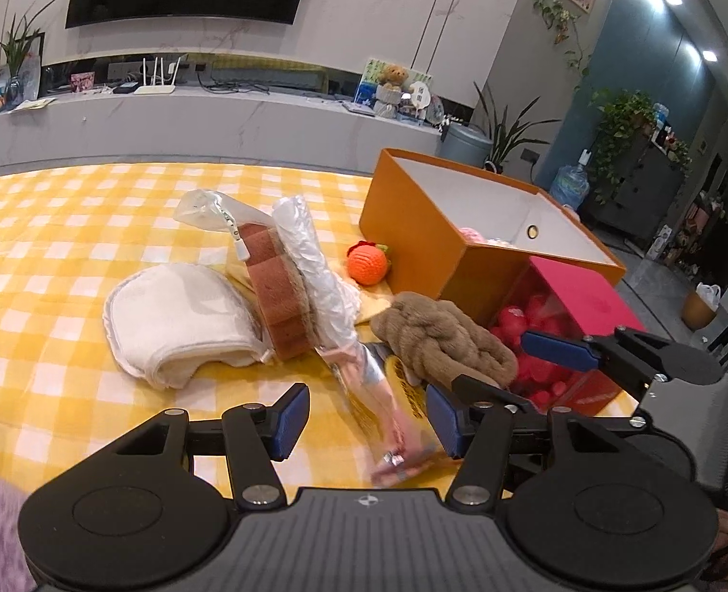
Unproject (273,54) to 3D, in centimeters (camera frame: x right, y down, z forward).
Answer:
(-45.9, -122.8, 147.7)

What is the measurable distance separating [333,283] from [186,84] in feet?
5.914

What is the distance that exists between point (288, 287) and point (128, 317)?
15.2cm

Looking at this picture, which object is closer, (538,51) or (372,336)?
(372,336)

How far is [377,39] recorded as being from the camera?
1.534 meters

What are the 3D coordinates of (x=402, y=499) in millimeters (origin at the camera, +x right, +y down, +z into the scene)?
(7, 38, 60)

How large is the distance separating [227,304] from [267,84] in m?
1.763

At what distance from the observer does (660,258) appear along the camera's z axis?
2801mm

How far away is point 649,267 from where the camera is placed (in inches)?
95.17

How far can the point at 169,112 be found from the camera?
1.311 m

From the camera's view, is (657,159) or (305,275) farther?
(657,159)

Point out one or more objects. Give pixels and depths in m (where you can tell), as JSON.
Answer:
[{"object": "brown sponge cake toy", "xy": [280, 301], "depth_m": 0.235}, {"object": "white folded cloth", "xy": [179, 315], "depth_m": 0.275}, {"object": "yellow checked cloth", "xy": [78, 215], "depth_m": 0.339}, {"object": "red box", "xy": [581, 315], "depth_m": 0.239}, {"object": "clear plastic bag", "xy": [390, 416]}, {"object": "open orange box", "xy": [424, 234], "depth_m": 0.330}]

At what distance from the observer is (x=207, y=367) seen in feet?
0.837

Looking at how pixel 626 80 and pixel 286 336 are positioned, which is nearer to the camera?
pixel 286 336

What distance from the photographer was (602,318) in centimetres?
24.9

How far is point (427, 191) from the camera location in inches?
18.50

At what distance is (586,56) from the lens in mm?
1707

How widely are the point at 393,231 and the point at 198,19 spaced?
1.748 metres
